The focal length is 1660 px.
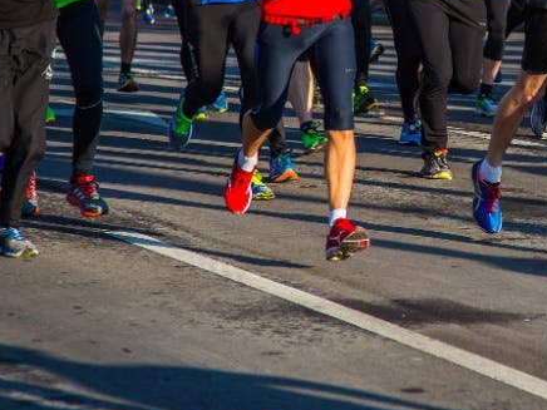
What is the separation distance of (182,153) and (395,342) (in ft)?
17.2

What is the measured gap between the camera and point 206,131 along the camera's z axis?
12625 millimetres

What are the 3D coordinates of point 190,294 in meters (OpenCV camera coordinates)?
(-0.36, 0.39, 7.17)

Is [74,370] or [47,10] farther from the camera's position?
[47,10]

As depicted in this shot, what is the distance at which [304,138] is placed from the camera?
37.5ft

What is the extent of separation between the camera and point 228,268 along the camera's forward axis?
770 centimetres

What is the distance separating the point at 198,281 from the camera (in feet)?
24.3

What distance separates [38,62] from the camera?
8045 mm

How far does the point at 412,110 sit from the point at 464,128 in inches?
45.5

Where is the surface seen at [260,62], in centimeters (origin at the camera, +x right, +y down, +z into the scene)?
(-6, -70, 810)

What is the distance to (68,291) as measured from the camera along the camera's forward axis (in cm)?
720

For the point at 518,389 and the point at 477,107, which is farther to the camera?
the point at 477,107

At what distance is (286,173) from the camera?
10.2m

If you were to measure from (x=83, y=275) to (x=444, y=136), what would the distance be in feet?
11.5

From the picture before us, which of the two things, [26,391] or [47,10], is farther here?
[47,10]

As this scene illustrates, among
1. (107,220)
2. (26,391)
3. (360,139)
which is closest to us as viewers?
(26,391)

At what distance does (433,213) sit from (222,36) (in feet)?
5.49

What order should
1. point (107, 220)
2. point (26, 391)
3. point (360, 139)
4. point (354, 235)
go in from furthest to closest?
point (360, 139)
point (107, 220)
point (354, 235)
point (26, 391)

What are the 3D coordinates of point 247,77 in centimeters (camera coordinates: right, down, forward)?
(-15, -75, 968)

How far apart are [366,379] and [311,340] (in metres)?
0.56

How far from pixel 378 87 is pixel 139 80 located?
2.35 meters

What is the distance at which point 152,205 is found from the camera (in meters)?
9.43

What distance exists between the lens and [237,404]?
5563 millimetres
